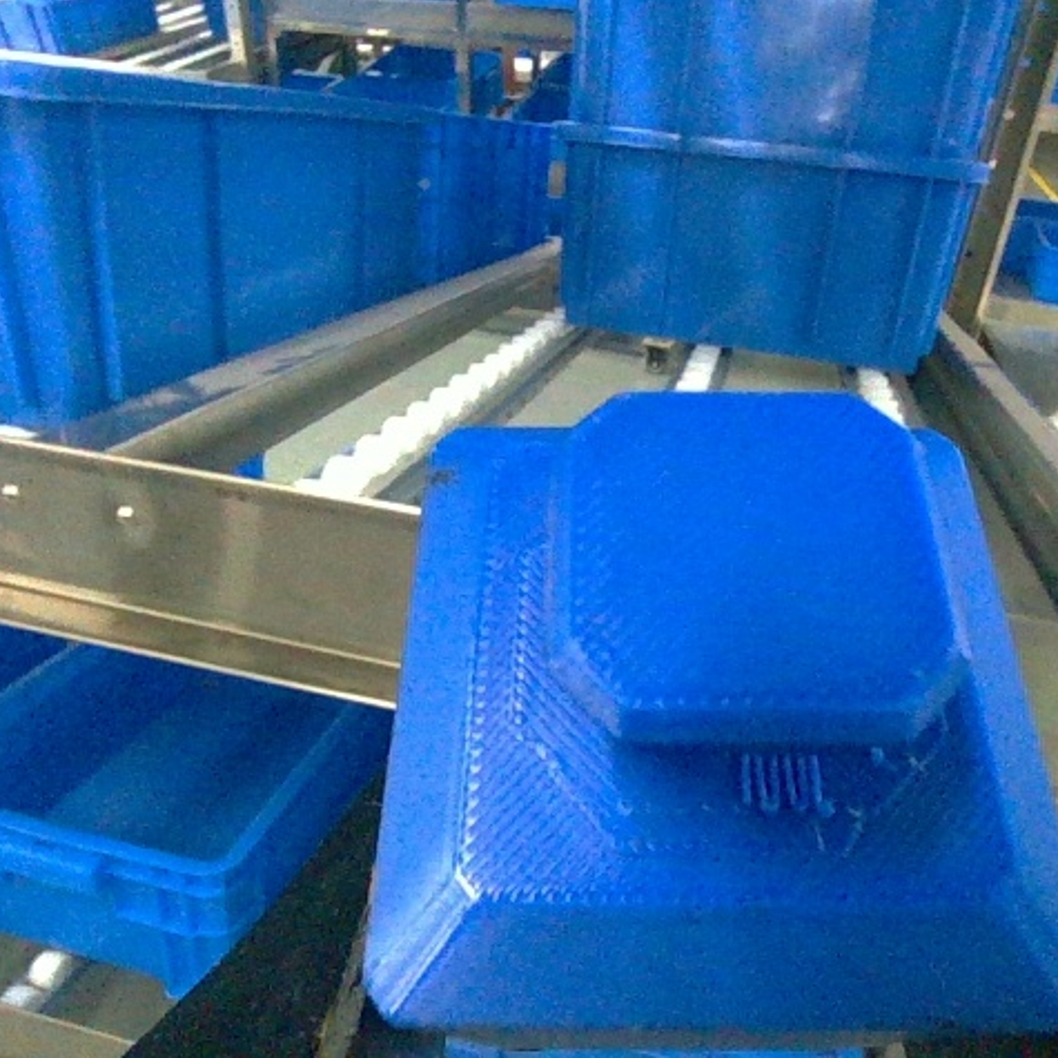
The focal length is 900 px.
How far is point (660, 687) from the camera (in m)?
0.058
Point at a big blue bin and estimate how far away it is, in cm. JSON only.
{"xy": [778, 172], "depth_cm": 72.0}
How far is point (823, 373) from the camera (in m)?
0.794
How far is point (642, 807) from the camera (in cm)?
6.1
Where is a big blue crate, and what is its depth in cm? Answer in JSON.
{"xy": [83, 239], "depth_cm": 43.3}
